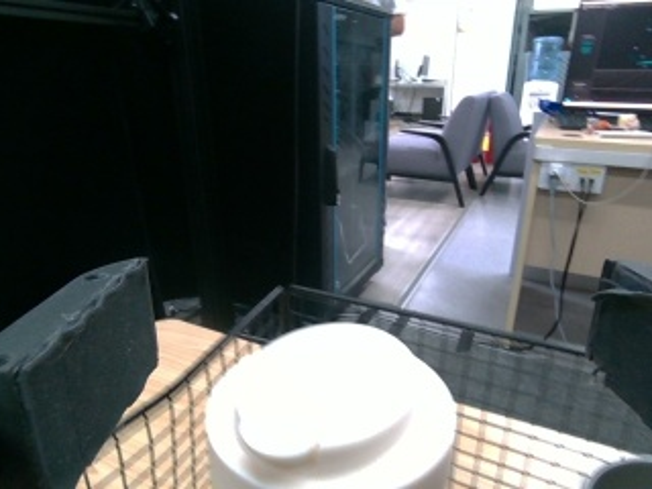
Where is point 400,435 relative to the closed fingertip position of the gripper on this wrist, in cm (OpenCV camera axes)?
(1.2, 5.1, 2.0)

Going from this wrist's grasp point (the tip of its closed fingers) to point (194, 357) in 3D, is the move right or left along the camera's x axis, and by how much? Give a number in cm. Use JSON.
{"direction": "left", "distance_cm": 15.2}

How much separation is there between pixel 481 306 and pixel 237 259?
3.310 feet

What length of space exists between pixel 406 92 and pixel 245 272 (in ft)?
11.954

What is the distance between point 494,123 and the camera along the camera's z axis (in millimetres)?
3367

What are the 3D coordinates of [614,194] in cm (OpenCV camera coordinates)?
(83.1, -14.4, 125.4)

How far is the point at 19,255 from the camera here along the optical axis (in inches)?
40.95

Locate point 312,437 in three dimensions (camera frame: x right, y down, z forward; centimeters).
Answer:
(-0.4, 5.4, 12.4)

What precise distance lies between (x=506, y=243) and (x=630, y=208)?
1221mm

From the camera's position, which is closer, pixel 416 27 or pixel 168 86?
pixel 168 86

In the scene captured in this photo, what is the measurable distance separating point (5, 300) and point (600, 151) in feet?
5.159

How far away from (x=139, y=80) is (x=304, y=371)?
51.02 inches

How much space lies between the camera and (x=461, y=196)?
10.520 ft

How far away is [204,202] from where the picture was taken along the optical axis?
141.1 centimetres

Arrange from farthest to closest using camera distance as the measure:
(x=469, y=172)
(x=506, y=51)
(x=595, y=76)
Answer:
(x=506, y=51) → (x=469, y=172) → (x=595, y=76)

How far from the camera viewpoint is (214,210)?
4.743 feet

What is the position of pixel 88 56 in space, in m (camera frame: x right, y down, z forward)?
(-0.586, -0.466, 1.095)

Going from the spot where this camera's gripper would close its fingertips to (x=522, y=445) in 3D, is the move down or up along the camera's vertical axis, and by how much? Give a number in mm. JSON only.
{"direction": "down", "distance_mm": 156}

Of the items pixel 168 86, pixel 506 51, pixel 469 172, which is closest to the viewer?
pixel 168 86

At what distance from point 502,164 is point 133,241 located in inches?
114.37

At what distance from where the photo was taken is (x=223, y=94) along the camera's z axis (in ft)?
4.289

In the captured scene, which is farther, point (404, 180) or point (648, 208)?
point (404, 180)

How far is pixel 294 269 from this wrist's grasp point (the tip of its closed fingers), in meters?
1.324

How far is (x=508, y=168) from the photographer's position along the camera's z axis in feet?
11.092

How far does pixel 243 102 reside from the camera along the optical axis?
4.222 feet

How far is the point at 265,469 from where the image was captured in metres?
0.123

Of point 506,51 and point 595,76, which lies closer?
point 595,76
